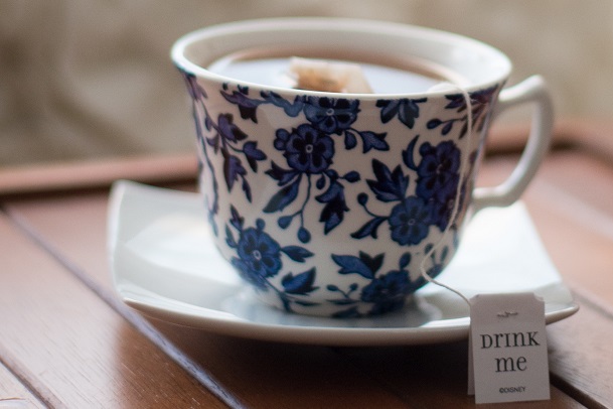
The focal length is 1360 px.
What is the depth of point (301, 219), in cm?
38.4
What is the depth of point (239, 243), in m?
0.398
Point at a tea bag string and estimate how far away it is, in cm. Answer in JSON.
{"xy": [458, 193], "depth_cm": 40.1}
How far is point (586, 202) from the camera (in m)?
0.543
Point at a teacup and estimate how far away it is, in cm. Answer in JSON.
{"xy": [349, 157], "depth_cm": 37.5}
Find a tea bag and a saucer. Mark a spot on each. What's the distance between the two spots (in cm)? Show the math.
Tea bag: at (328, 76), depth: about 39.4 cm
Saucer: at (224, 305), depth: about 40.9 cm
Offset across the image: about 7.5 cm
Depth offset = 40.9 - 39.4 = 1.5 cm
Total distance = sqrt(offset across the image^2 + depth offset^2) = sqrt(7.5^2 + 1.5^2) = 7.6 cm
